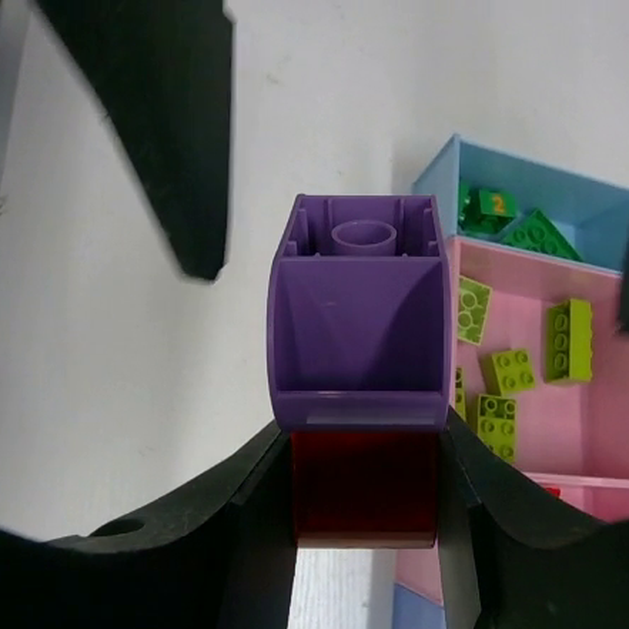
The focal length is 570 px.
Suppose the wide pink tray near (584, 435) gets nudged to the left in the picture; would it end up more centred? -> yes
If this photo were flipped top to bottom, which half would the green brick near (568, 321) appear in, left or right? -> right
